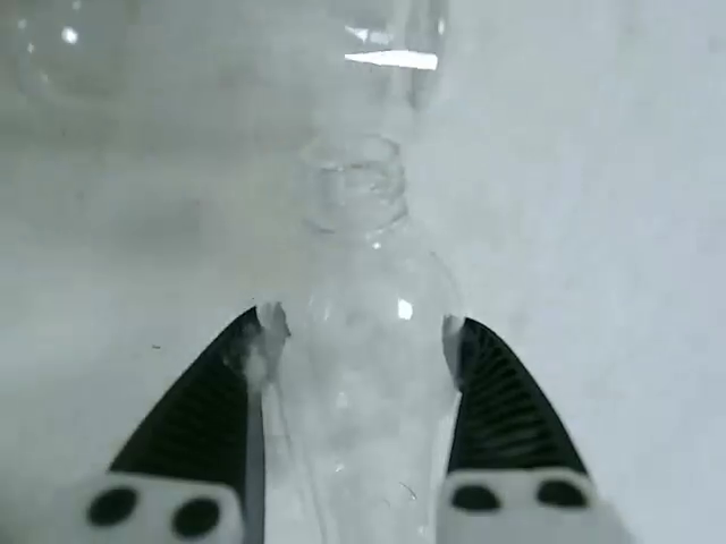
What's the as-the-crow-flies distance from the spot at pixel 298,511 to the spot at pixel 580,171?
Options: 15.7 centimetres | 23.6 centimetres
15.7 centimetres
What distance is the spot at pixel 290,159 from the camera at?
Options: 35.4 centimetres | 16.2 centimetres
16.2 centimetres
Tell me by how much the spot at pixel 580,171 is farther from the camera than the spot at pixel 201,112.
Options: 3.0 centimetres | 4.9 centimetres | 1.9 centimetres | 8.1 centimetres
3.0 centimetres
From where this photo was taken, how far away is the spot at pixel 298,511?
Options: 3.5 centimetres | 10.4 centimetres | 17.9 centimetres | 6.1 centimetres
17.9 centimetres
